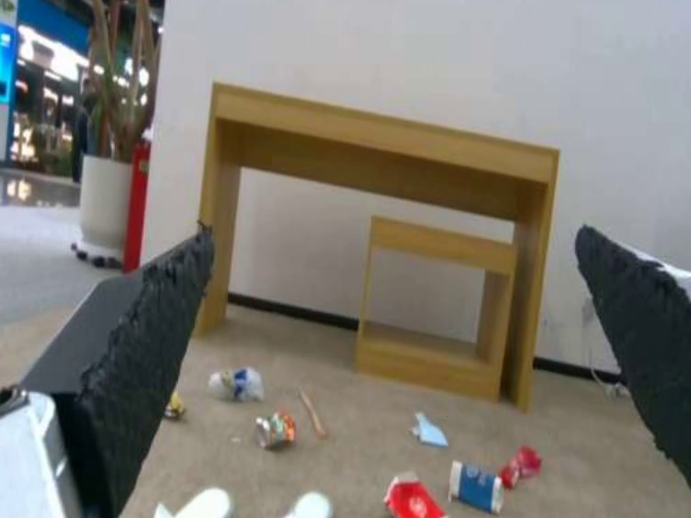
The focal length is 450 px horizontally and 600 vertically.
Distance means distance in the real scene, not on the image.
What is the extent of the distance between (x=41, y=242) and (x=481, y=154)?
2.693m

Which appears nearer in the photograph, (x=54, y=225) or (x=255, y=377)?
(x=255, y=377)

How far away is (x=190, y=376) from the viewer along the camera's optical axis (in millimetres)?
1394

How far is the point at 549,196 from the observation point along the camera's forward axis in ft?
5.228

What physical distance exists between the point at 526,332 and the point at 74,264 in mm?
2315

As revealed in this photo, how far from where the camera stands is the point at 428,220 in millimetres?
2242

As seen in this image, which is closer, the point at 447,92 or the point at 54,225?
the point at 447,92

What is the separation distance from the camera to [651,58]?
2115mm

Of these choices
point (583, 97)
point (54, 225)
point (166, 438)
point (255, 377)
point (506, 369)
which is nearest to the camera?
point (166, 438)

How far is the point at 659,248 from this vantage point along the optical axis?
7.022 feet

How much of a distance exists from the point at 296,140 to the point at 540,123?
3.986 ft

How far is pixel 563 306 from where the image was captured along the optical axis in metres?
2.205

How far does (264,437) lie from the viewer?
1.094m

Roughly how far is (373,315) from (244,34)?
1.237m

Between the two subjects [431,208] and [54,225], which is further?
[54,225]

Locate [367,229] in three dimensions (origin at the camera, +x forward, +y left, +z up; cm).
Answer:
(225.0, -11.1, 11.4)

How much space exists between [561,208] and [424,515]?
1682 mm

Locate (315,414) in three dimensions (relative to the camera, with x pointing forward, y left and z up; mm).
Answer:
(1285, 84, -332)

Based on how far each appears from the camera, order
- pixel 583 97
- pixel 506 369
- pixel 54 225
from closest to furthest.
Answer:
1. pixel 506 369
2. pixel 583 97
3. pixel 54 225

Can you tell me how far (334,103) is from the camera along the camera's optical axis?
7.298ft

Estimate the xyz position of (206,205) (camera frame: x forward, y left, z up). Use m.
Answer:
(1.681, 0.517, 0.151)

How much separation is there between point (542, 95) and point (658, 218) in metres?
0.738

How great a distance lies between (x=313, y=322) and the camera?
2223mm
